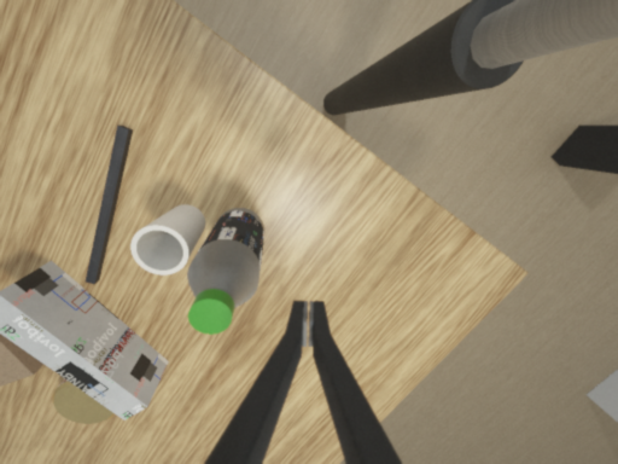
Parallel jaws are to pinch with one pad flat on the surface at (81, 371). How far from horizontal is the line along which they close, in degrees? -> 90°
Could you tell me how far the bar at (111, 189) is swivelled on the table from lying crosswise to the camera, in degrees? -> 66°
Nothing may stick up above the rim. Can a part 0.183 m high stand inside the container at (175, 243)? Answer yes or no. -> no
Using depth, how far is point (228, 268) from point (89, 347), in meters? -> 0.245 m
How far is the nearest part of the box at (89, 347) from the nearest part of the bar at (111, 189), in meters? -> 0.017 m
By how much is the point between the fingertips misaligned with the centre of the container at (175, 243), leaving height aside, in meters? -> 0.130 m
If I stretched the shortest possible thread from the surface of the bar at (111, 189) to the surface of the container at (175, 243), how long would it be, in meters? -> 0.057 m
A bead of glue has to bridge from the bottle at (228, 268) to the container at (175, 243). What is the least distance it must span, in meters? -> 0.009 m
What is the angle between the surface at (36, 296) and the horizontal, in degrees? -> 90°
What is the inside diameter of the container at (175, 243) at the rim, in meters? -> 0.043 m
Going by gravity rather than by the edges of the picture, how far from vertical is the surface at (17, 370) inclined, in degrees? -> 89°
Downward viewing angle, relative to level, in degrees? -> 68°
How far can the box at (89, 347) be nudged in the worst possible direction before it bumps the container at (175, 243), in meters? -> 0.140 m
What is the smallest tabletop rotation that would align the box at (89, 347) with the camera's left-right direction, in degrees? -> 58°
